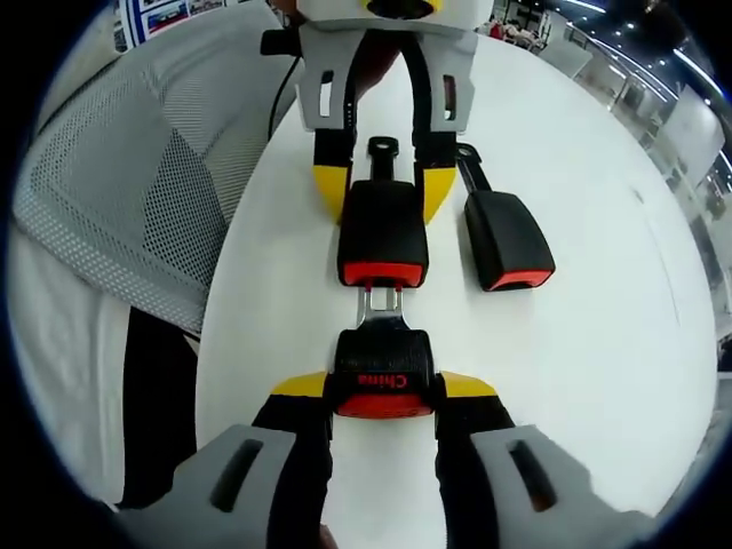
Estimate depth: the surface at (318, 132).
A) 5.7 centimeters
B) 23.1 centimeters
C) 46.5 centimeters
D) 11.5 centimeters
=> D
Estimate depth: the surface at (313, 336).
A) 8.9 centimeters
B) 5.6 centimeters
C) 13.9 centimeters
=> C
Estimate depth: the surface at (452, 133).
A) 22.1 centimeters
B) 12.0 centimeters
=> B
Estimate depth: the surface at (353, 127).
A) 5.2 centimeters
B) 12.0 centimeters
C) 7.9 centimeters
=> B
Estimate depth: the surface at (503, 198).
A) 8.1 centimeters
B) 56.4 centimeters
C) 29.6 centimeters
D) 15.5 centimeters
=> D
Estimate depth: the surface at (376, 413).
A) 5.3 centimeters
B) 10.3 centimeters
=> B
